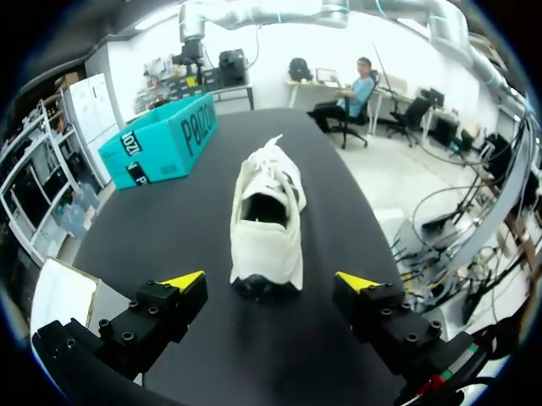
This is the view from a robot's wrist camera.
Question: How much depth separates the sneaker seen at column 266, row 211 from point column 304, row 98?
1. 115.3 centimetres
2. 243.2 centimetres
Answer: 2. 243.2 centimetres

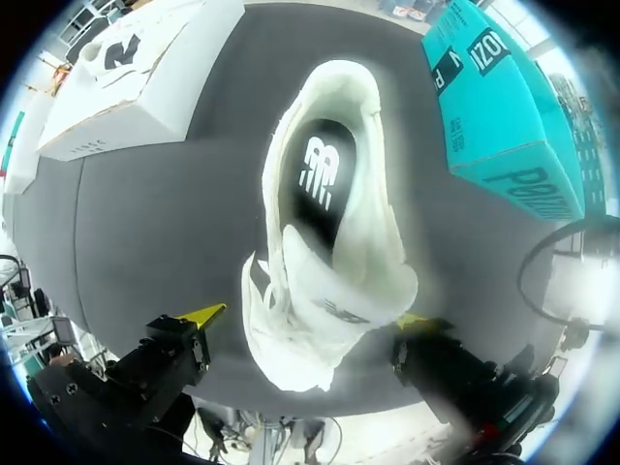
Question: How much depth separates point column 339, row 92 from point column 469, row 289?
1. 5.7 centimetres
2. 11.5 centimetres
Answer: 2. 11.5 centimetres

